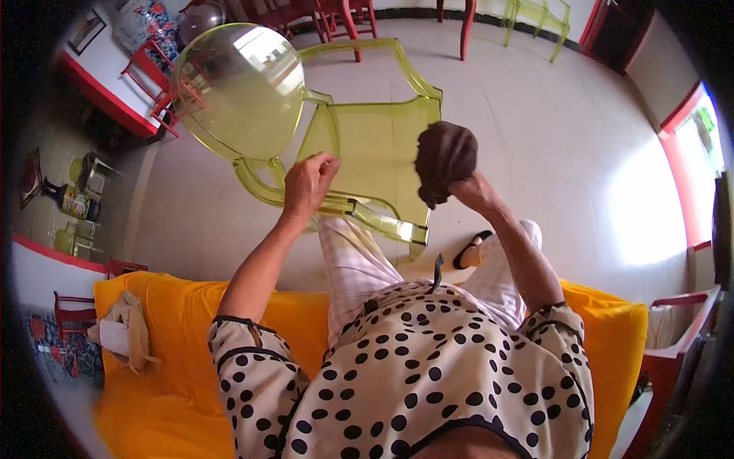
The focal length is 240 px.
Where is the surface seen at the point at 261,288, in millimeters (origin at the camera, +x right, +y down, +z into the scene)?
(-167, 83, 312)

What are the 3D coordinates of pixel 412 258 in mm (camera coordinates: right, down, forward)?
(168, 116, 1013)

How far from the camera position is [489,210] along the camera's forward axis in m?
0.31

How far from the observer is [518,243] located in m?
0.30

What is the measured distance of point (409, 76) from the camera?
0.59 meters

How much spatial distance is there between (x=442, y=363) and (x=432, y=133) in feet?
1.07

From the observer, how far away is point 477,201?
0.32 meters

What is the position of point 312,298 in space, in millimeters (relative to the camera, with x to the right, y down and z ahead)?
(-148, 162, 543)

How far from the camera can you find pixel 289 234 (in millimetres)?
349

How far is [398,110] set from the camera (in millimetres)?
724

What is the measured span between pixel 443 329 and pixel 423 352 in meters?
0.06

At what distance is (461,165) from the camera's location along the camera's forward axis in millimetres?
314

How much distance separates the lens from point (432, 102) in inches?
26.37

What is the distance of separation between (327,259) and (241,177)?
287 mm

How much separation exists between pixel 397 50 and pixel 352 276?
0.64 metres

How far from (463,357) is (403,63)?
0.72 meters

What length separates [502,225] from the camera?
31.0cm
